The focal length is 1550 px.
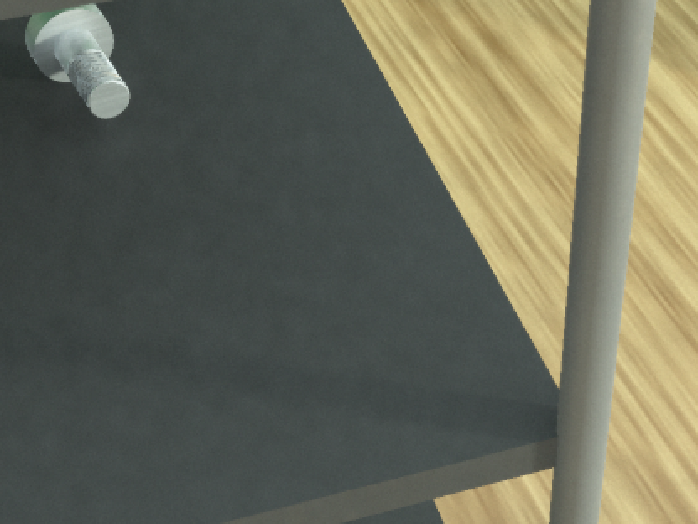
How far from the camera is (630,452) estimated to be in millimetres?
517

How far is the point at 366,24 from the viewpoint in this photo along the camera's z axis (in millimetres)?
720

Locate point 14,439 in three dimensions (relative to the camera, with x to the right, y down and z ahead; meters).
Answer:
(-0.072, 0.038, 0.337)

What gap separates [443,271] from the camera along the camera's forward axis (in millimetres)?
373

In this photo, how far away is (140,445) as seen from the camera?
334 millimetres

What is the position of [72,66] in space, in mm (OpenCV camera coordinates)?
(-74, -52, 418)

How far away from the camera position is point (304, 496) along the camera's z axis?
32.2 centimetres

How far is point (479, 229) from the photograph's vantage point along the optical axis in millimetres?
607

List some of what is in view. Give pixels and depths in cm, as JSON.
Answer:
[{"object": "bolt", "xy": [79, 56], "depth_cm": 41.8}]

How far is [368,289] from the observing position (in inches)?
14.52

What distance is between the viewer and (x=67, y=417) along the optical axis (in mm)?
341
